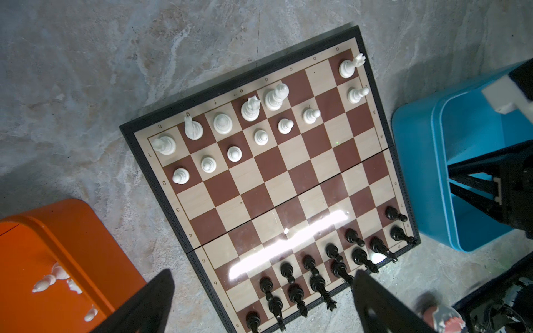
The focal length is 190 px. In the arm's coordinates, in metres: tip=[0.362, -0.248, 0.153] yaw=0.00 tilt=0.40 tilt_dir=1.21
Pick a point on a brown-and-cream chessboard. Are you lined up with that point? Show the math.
Brown-and-cream chessboard: at (288, 178)
Where the gripper would land: (244, 207)
Gap right in the picture: about 0.052 m
Gap up in the picture: about 0.031 m
Picture right, in the arm's axes = (cos(yaw), sin(yaw)) = (cos(0.00), sin(0.00)) = (1.000, 0.000)
Picture up, in the arm's axes = (-sin(yaw), cos(yaw)) = (0.000, 1.000)
Move = gap right * picture right + gap up * picture up = 0.052 * (1.000, 0.000) + 0.031 * (0.000, 1.000) = (0.052, 0.031) m
Goal = tip + move = (0.362, -0.248) + (0.052, 0.031) = (0.414, -0.217) m
Distance to move = sqrt(0.052^2 + 0.031^2) = 0.061 m
Lined up (within 0.02 m)? 0.061 >= 0.02, so no
